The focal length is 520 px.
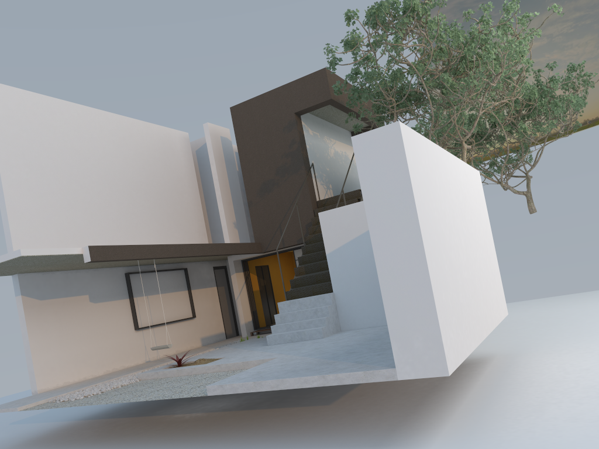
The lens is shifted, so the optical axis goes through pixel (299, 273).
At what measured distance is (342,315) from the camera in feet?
31.3

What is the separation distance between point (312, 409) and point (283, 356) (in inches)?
33.4

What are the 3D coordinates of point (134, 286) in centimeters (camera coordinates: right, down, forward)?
(-370, 29, 1161)

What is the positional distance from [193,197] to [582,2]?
15795mm

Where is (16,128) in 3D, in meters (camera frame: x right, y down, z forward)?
(-5.37, -2.74, 9.79)

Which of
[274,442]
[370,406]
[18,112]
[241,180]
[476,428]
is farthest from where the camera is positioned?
[241,180]

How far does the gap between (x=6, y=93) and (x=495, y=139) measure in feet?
44.1

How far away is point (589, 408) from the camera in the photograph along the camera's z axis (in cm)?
499

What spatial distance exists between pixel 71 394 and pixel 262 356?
10.8 feet

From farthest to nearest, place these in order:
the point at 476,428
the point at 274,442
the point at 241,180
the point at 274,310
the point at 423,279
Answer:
the point at 241,180, the point at 274,310, the point at 274,442, the point at 476,428, the point at 423,279

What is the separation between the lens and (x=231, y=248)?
1173 centimetres

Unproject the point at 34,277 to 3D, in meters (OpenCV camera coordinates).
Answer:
(-4.92, 0.08, 9.57)

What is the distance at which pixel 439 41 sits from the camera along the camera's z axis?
9.15m

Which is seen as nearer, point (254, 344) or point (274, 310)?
point (254, 344)

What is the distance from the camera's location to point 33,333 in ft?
30.7

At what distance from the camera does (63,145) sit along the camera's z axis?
10.7 meters

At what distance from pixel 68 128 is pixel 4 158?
5.66ft

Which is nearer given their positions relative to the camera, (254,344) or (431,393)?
(431,393)

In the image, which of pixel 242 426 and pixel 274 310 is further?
pixel 274 310

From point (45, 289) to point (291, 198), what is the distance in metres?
5.69

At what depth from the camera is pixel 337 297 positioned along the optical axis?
9.56 meters

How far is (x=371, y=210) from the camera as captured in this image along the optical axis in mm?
4898

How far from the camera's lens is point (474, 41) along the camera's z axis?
29.1ft
